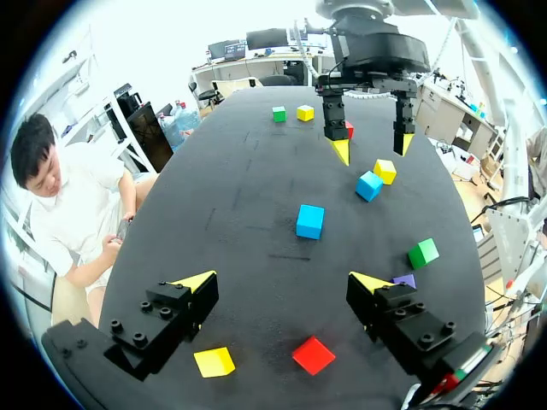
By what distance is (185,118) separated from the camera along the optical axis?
1554 millimetres

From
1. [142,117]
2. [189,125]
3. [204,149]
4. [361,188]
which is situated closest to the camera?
[361,188]

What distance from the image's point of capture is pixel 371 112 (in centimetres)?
44.8

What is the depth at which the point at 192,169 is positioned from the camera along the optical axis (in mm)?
333

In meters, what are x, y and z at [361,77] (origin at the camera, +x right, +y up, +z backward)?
(0.086, 0.143, -0.143)

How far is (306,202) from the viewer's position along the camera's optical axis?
265 millimetres

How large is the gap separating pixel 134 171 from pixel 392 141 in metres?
2.096

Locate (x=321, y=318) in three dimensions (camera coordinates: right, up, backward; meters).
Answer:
(0.045, -0.123, -0.172)

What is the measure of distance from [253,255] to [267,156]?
0.195m

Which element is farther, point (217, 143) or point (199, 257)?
point (217, 143)

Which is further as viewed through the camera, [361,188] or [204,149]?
[204,149]

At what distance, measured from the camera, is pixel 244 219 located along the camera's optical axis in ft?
0.837

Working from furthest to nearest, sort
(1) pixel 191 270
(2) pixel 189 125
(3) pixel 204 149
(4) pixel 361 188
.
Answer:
(2) pixel 189 125 > (3) pixel 204 149 > (4) pixel 361 188 > (1) pixel 191 270

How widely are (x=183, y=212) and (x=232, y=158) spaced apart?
14.3 centimetres

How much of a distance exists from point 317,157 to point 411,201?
0.630 feet

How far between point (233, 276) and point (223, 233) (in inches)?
2.56

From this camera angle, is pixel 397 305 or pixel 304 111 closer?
pixel 397 305

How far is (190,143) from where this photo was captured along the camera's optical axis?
39.7 cm

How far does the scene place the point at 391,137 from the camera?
364 millimetres

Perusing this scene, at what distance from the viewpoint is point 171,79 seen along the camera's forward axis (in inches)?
61.23

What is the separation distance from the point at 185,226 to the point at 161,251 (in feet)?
0.193

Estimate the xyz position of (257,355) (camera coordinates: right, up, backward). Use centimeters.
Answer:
(-2.7, -16.3, -14.9)

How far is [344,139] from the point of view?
0.593 feet
